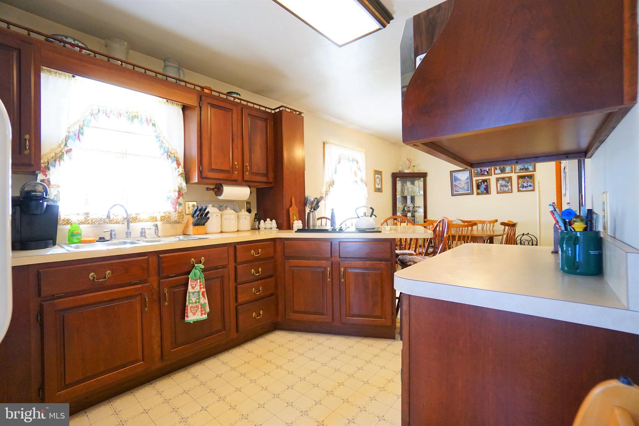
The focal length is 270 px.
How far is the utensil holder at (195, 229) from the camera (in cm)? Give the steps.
Opposite edges: (183, 228), (205, 228)
True span ≈ 20.0 cm
Span in pixels = 205 - 183 = 22 px
Distance from the camera = focal length × true span / span in pixels = 270 × 20.0 / 22 = 245.5 cm
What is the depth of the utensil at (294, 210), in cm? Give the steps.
Opposite edges: (293, 196), (293, 228)
True span ≈ 33.4 cm
Span in pixels = 228 - 196 = 32 px
Distance from the camera = focal length × true span / span in pixels = 270 × 33.4 / 32 = 281.8 cm
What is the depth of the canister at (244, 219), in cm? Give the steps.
Opposite edges: (244, 210), (244, 231)
True span ≈ 22.0 cm
Span in pixels = 231 - 210 = 21 px
Distance from the camera = focal length × true span / span in pixels = 270 × 22.0 / 21 = 282.9 cm
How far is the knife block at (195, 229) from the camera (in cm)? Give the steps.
Opposite edges: (183, 227), (205, 227)
True span ≈ 19.9 cm
Span in pixels = 205 - 183 = 22 px
Distance from the camera = focal length × true span / span in pixels = 270 × 19.9 / 22 = 244.2 cm
